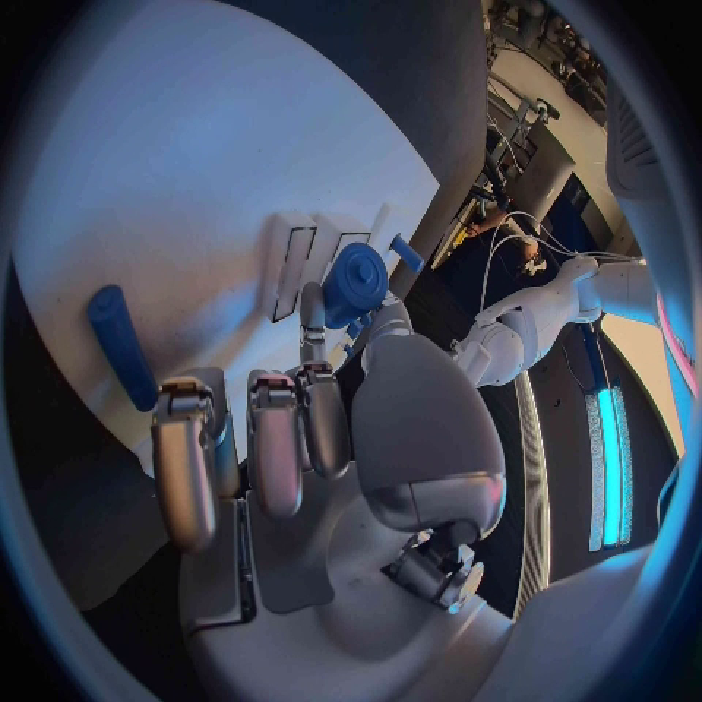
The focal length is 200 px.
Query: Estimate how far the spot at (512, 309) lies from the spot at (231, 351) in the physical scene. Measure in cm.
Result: Roughly 40.5 centimeters.
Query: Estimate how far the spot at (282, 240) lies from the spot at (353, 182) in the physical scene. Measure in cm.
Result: Roughly 6.0 centimeters.
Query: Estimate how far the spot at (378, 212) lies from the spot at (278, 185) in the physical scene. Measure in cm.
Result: Roughly 10.7 centimeters.
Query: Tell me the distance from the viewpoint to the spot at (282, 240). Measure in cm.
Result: Roughly 8.9 centimeters.
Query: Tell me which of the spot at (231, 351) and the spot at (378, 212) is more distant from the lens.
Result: The spot at (378, 212).
